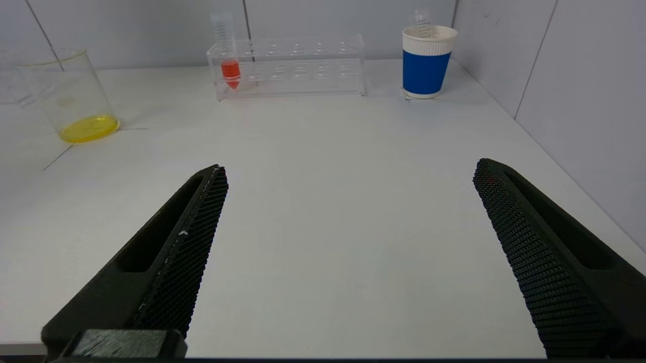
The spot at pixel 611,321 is 15 centimetres above the table.
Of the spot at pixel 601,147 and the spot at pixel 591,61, the spot at pixel 601,147 is lower.
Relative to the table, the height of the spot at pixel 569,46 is 11 centimetres.
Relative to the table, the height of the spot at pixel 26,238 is 0 centimetres.
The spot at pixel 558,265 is 15 centimetres above the table.
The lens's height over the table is 22 centimetres.
